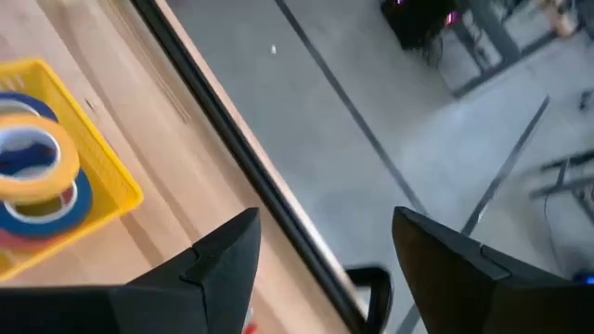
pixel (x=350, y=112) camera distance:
1.9 m
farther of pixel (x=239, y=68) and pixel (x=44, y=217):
Pixel (x=239, y=68)
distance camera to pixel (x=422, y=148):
2.1 m
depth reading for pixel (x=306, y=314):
0.3 m
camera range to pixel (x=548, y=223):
2.8 m
